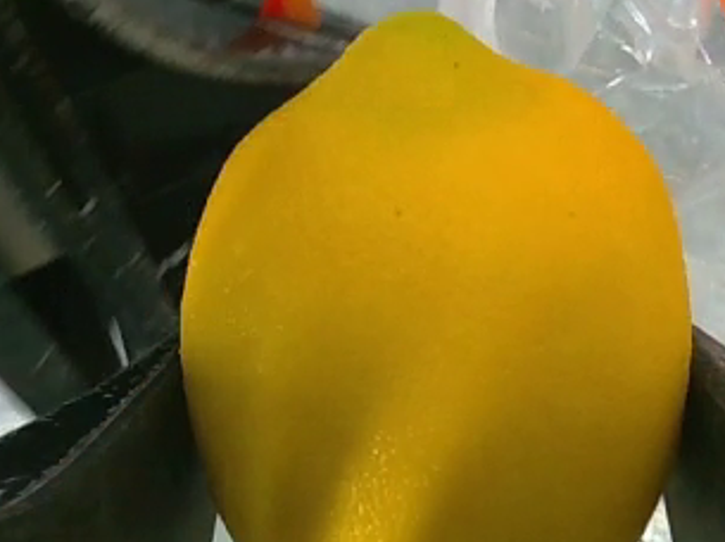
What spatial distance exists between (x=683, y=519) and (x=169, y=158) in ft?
0.324

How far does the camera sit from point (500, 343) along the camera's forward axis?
101mm

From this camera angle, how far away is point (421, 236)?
0.332 ft

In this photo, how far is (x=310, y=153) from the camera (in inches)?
4.23

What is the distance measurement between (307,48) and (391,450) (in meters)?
0.081

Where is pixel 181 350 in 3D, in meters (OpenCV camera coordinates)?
(-0.023, 0.010, 0.122)

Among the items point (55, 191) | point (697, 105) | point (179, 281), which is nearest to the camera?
point (55, 191)

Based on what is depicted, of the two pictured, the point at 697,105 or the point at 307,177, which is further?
the point at 697,105

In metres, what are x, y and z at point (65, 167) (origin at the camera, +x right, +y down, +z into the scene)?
(-0.040, -0.014, 0.129)

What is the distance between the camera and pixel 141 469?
0.104m

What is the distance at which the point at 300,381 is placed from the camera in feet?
0.345

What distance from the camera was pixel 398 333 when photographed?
0.101 m

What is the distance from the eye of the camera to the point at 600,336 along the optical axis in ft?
0.340

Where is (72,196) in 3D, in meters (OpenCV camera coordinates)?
(-0.039, -0.010, 0.130)

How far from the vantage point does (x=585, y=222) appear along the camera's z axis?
0.104m

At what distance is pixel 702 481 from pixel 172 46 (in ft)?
0.299

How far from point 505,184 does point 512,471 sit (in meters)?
0.032

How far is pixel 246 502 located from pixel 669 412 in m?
0.052

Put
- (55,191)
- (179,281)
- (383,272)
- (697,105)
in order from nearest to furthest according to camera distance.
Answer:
(383,272) → (55,191) → (179,281) → (697,105)

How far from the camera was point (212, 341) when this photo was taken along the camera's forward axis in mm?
112

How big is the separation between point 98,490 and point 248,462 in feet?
0.076

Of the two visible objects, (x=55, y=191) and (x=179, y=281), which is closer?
(x=55, y=191)

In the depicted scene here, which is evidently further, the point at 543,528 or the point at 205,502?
the point at 205,502
